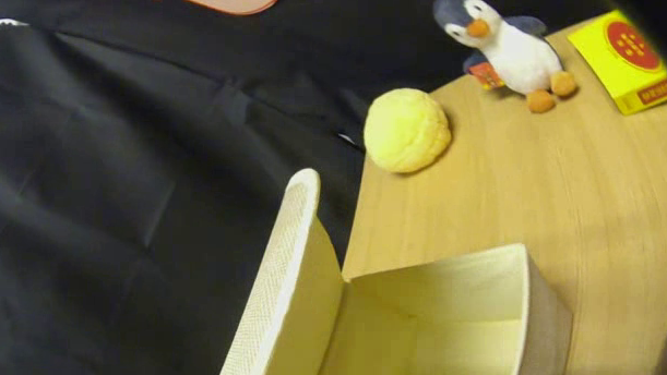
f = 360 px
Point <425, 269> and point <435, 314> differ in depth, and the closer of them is point <425, 269>.
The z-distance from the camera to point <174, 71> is 39.1 in.
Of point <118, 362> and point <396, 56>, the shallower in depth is point <118, 362>.
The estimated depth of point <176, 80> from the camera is 38.9 in.
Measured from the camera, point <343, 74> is 37.6 in away.
